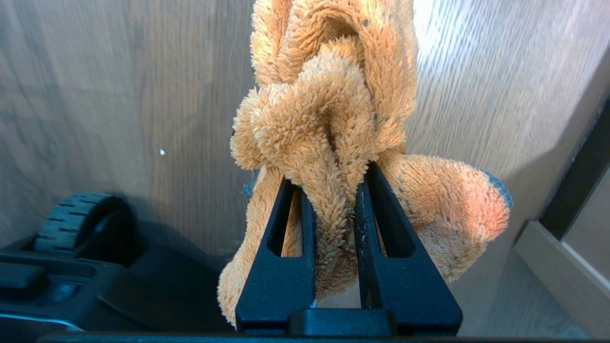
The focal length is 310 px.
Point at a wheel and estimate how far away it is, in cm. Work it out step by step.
Position in the image: (89, 224)
Opposite edges: (46, 220), (135, 231)
Size in the image = √((135 − 46)² + (231 − 220)²) = 90 px
Real size ≈ 13.2 cm
Distance from the camera = focal length × real size ÷ size in the image = 310 × 13.2 ÷ 90 = 45.5 cm
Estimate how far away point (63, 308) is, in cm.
28.6
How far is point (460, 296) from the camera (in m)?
0.529
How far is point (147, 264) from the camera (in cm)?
43.5
